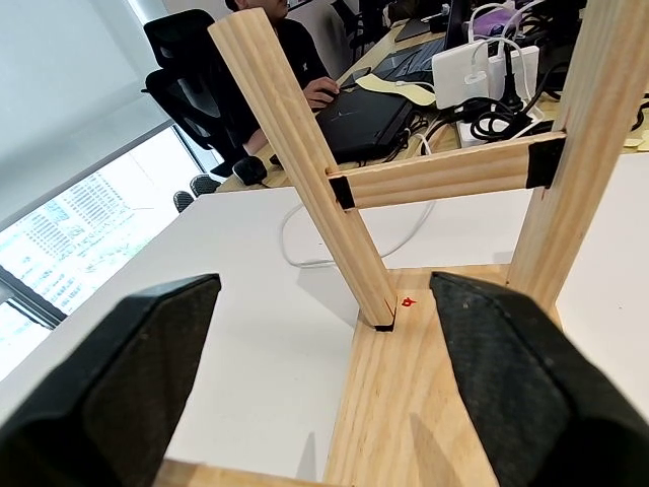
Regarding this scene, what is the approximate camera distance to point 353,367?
23.4cm

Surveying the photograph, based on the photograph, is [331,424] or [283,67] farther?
[331,424]

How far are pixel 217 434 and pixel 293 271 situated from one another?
179 millimetres

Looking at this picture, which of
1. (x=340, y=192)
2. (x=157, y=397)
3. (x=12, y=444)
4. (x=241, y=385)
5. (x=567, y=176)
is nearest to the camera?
(x=12, y=444)

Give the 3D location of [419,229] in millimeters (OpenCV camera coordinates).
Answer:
(105, -36, 341)

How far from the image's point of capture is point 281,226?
0.44 meters

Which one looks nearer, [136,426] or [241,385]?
[136,426]

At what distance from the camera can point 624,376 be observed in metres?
0.19

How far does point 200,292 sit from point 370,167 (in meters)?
0.13

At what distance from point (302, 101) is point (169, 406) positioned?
0.16 meters

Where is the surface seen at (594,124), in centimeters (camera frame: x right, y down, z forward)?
(10.9, -5.5, 12.3)

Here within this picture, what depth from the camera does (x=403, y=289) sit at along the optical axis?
0.880 ft

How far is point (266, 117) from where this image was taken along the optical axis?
165mm

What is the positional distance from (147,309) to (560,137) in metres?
0.17

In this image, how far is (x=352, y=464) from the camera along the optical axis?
18.7 cm

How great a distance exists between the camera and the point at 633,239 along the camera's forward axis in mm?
244

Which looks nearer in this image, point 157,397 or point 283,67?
point 157,397

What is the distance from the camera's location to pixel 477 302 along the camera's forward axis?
7.3 cm

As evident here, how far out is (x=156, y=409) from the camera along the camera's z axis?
6.7 centimetres

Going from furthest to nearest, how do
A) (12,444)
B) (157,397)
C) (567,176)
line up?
1. (567,176)
2. (157,397)
3. (12,444)

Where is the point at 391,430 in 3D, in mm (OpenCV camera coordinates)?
(42, 105, 192)

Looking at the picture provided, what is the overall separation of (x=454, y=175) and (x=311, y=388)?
0.624 ft

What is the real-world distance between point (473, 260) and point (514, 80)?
296 millimetres
